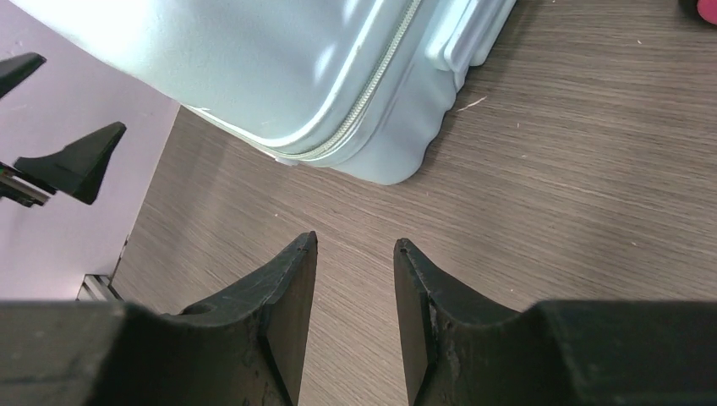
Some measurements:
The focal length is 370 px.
dist point (47, 38) to point (405, 222) (metres) = 0.52
farther from viewpoint point (249, 151) vs point (94, 233) = point (94, 233)
point (566, 276) depth (from camera) (metres) = 0.24
point (47, 38) depth value (metres) = 0.47
line length point (249, 151) to point (533, 224) (metres) = 0.32
